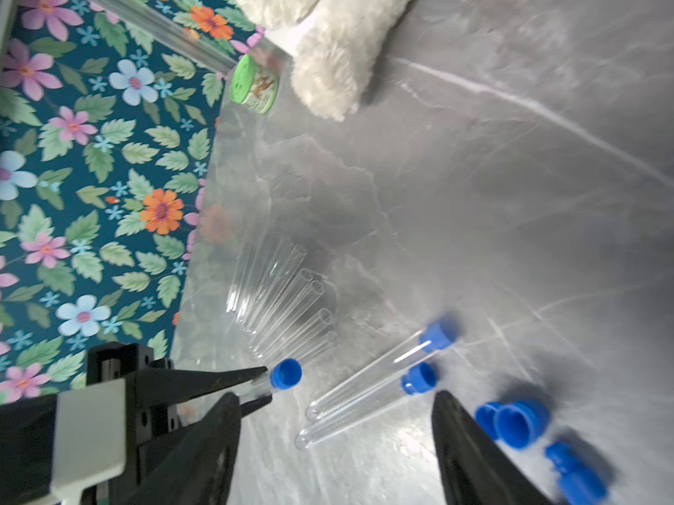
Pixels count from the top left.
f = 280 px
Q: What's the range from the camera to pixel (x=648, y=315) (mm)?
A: 124 mm
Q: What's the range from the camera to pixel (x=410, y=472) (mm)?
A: 189 mm
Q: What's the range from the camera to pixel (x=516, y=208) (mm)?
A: 167 mm
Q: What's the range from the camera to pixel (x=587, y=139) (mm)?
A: 147 mm
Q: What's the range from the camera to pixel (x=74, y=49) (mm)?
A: 553 mm
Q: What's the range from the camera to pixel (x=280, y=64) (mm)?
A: 455 mm
